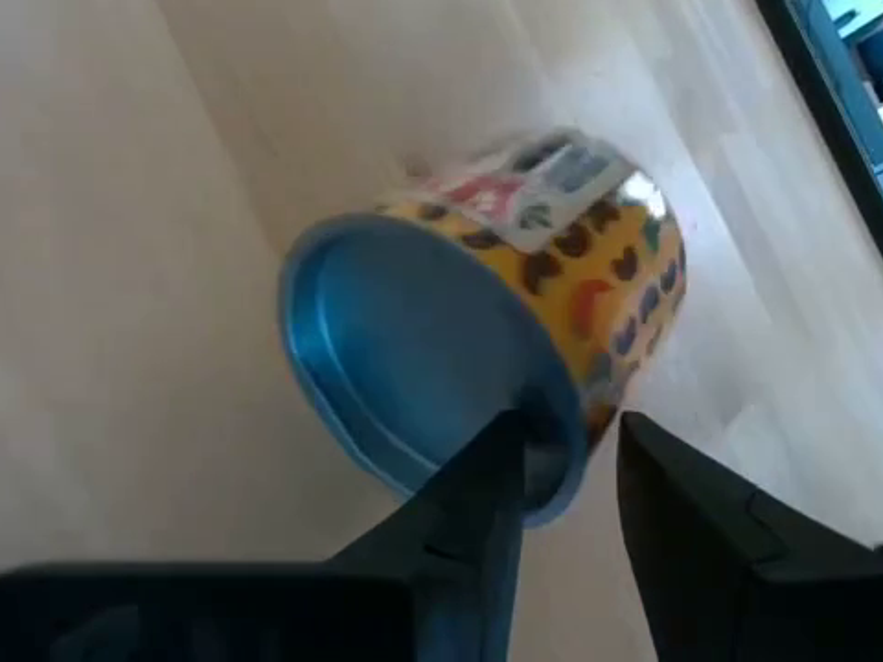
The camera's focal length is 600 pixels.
Under 1 centimeter from my fingertips to the fallen can at pixel [482, 315]? Answer yes or no.
no
